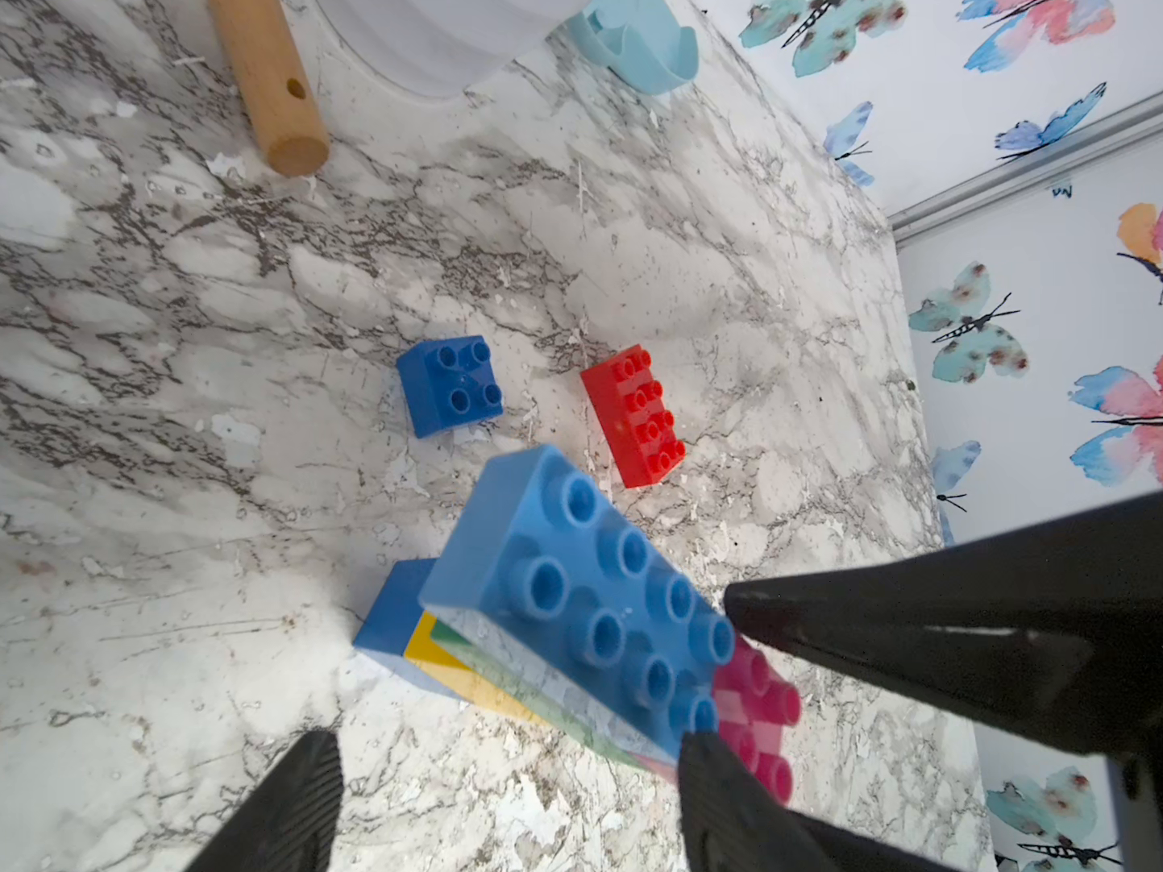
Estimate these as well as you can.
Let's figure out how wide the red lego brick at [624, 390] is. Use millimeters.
35 mm

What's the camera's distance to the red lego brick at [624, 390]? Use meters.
0.274 m

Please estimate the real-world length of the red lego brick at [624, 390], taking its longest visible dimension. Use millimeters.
63 mm

